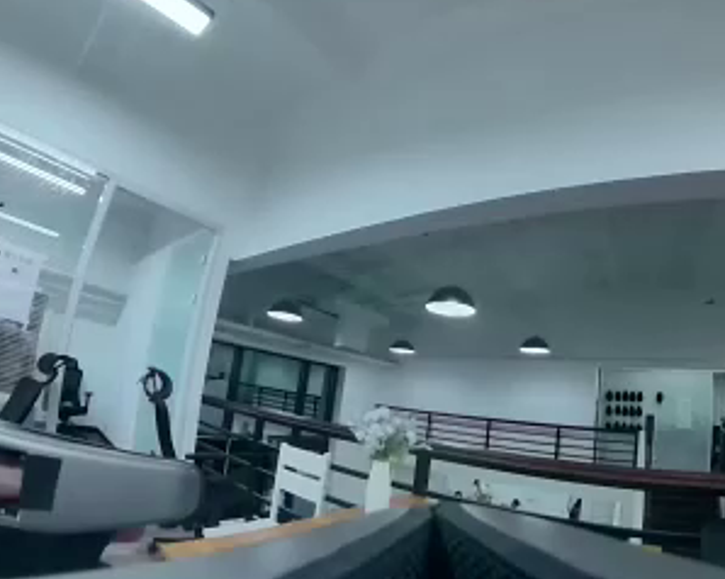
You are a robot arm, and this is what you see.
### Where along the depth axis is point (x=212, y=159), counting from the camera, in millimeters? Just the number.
2962

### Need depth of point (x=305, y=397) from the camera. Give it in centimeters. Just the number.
663.7

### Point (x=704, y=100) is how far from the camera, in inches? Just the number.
41.4

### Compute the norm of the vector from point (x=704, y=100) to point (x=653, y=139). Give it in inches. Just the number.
12.7

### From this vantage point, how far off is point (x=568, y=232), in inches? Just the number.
152.2

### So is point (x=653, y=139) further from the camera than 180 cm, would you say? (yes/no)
no

